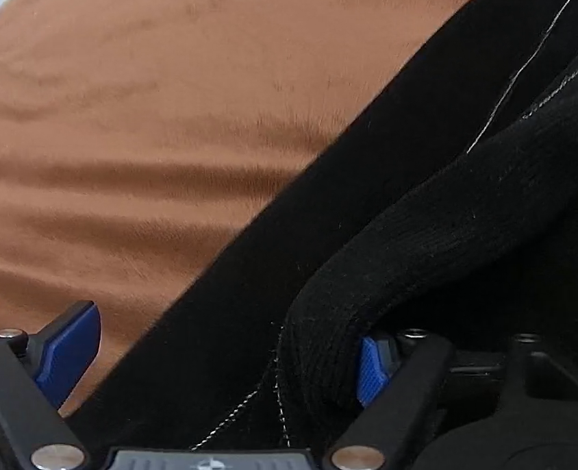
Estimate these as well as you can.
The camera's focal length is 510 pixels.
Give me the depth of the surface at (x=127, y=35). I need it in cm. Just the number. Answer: 38.9
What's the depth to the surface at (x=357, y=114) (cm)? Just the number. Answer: 25.4
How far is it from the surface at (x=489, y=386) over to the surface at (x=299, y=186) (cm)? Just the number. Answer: 14.1
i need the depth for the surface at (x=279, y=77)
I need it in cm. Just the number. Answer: 29.2
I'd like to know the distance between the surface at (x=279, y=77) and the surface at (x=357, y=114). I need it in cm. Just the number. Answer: 6.4
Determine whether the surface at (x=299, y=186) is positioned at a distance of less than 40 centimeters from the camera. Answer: yes
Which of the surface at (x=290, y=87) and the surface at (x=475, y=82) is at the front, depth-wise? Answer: surface at (x=475, y=82)
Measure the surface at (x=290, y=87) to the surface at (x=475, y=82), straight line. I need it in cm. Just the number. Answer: 11.2
